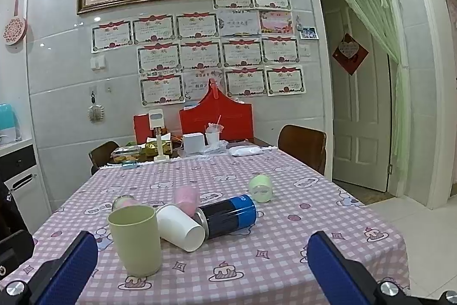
<question>Does the black-and-blue can located at (229, 216) have a width below 30 millimetres? Format: JSON</question>
<answer>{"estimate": false}</answer>
<question>Relative to the pink cup located at (186, 196), where is the black-and-blue can located at (229, 216) along the camera's left/right, up/down and forward/back axes? (in mm) Count left and down and forward as positive. Format: JSON</question>
<answer>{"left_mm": -87, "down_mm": 23, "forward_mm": -103}</answer>
